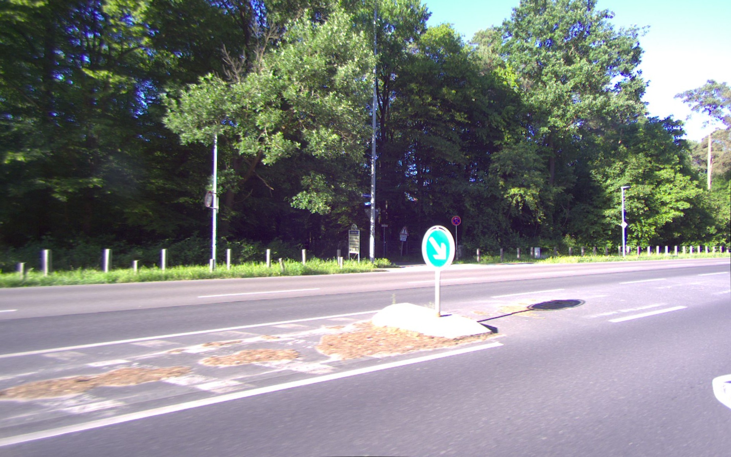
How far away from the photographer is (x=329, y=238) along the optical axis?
42873 millimetres

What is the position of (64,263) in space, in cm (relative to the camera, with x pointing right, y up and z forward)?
(-1148, -117, 1418)

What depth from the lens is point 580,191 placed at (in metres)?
44.6

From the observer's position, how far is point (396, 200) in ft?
91.5

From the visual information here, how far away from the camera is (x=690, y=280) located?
475 inches

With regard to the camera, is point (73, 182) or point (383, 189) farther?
point (383, 189)

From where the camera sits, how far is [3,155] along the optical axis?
44.9ft

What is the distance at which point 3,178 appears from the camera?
16.4 m

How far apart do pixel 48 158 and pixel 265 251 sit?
952 cm

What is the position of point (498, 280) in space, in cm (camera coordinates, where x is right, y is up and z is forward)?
(396, -146, 1142)

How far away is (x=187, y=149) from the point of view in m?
21.0

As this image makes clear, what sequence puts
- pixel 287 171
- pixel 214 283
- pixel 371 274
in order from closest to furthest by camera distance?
pixel 214 283, pixel 371 274, pixel 287 171

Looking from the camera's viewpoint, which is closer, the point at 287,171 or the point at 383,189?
the point at 287,171

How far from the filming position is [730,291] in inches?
393

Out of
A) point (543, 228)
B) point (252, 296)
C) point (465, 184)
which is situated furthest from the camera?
point (543, 228)

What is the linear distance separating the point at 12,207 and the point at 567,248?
3096 cm

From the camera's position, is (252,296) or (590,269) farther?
(590,269)

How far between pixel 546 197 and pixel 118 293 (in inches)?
1305

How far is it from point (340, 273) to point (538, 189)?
2154cm

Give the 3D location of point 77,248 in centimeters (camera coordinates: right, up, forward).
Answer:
(-1135, -64, 1465)

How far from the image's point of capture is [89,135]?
56.3 feet

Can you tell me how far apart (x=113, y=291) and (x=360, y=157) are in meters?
11.6

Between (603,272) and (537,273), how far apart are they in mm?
3035
